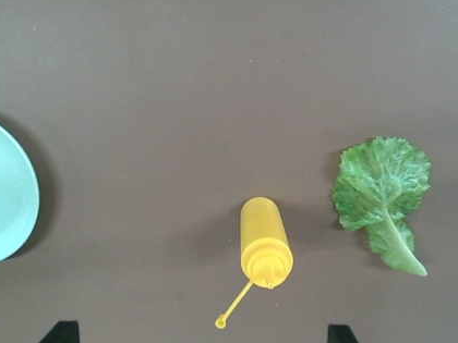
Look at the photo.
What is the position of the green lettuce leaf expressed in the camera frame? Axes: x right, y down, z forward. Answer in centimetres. (17.0, 0.5, 48.9)
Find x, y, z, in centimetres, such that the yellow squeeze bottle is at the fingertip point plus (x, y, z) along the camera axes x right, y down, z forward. (4.0, 0.9, 21.3)
